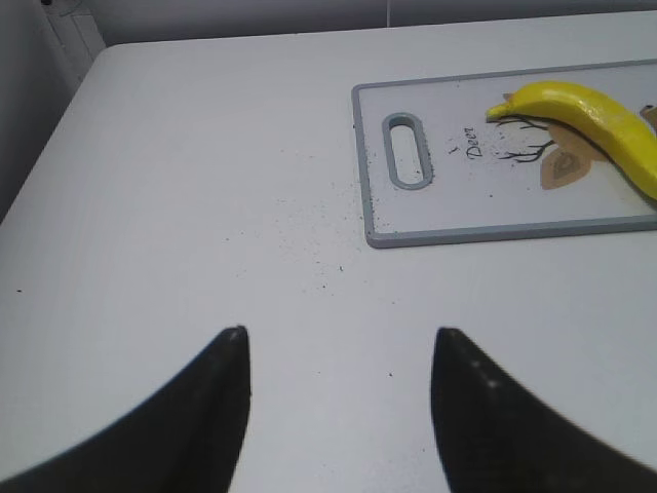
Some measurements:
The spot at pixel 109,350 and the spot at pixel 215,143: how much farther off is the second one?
5.7 inches.
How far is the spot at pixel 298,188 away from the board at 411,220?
4.4 inches.
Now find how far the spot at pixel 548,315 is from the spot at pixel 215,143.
13.8 inches.
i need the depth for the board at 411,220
16.9 inches.
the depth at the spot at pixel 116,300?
15.9 inches.
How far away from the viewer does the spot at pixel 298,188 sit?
18.5 inches.
